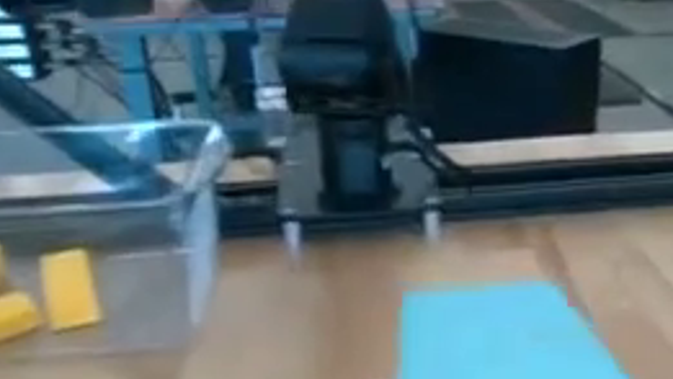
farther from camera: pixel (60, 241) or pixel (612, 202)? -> Pixel (612, 202)
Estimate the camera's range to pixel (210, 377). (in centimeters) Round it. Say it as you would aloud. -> Forty-eight centimetres
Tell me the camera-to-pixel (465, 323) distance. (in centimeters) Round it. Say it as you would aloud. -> Thirteen centimetres
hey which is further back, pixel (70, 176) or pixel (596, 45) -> Pixel (596, 45)
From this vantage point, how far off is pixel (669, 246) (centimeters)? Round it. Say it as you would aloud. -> Fifty-eight centimetres
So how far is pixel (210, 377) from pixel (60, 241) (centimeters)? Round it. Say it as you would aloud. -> Twelve centimetres
